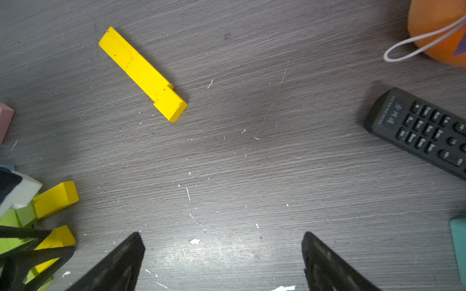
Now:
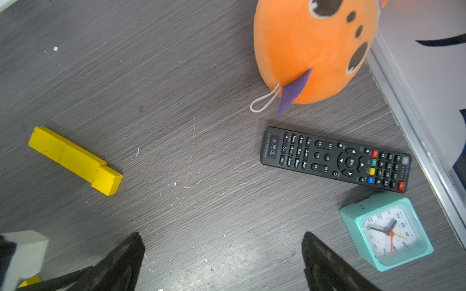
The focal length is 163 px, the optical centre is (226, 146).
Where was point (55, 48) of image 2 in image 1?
out of view
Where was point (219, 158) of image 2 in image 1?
[305, 115]
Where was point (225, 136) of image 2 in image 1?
[320, 91]
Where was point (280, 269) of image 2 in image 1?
hidden
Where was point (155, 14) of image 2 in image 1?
out of view
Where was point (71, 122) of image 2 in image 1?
[145, 34]
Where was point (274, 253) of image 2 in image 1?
[345, 245]
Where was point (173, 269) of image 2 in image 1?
[217, 222]
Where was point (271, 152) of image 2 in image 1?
[390, 120]
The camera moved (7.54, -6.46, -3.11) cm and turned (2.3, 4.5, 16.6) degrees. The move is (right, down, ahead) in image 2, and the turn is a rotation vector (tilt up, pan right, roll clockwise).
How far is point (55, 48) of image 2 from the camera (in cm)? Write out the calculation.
In image 1: out of view, so can't triangulate
Depth ≈ 27.1 cm
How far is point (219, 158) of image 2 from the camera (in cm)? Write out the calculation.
In image 1: (305, 115)
Lens distortion: small
Corrected for the turn = (305, 115) rotated by (-2.3, -4.5, -16.6) degrees = (279, 104)
Disparity in x = 279 - 219 = 60 px
Pixels from centre = 279 - 226 = 53 px
Depth = (focal length * move right - pixels from centre * move ahead) / disparity = (163 * 7.54 - 53 * (-3.11)) / 60 = (1229.02 - (-164.83)) / 60 = 1393.85 / 60 = 23.2 cm
